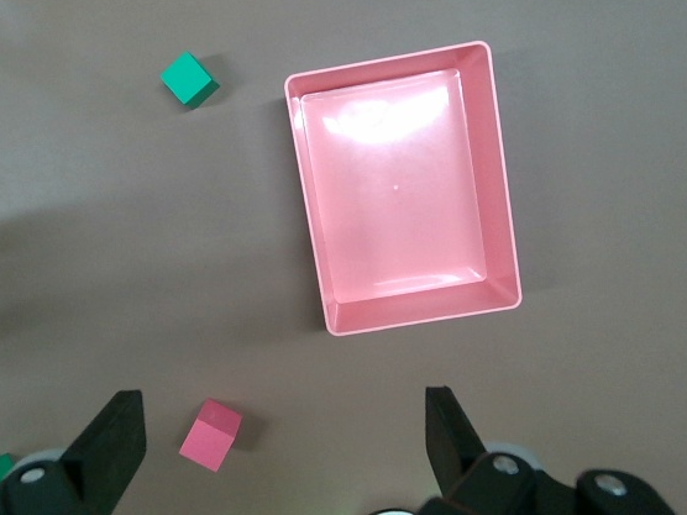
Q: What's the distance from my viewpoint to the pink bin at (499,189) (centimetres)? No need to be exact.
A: 58 cm
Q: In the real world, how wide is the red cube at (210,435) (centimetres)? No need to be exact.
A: 6 cm
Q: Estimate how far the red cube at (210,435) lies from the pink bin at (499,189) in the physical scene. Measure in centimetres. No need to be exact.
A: 51 cm
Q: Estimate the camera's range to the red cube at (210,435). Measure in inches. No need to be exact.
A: 26 in
